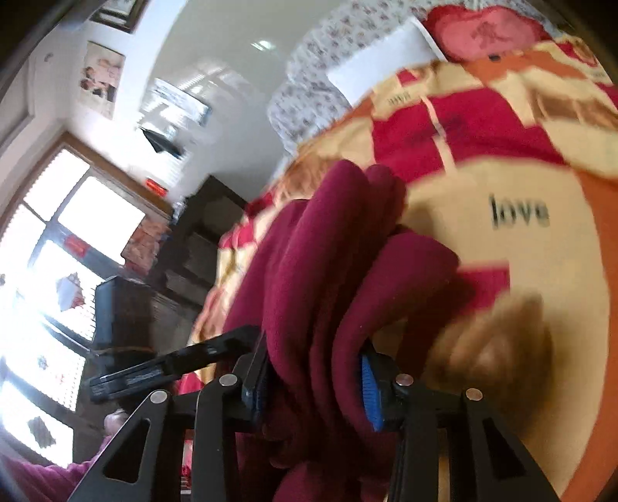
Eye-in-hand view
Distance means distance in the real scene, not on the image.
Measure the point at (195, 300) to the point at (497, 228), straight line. about 98.5 in
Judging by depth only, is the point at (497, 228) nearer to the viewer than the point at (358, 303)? no
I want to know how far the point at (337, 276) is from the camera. about 4.5 in
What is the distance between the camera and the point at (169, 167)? about 68.0 in
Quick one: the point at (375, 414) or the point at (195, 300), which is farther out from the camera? the point at (195, 300)
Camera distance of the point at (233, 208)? about 79.3 in
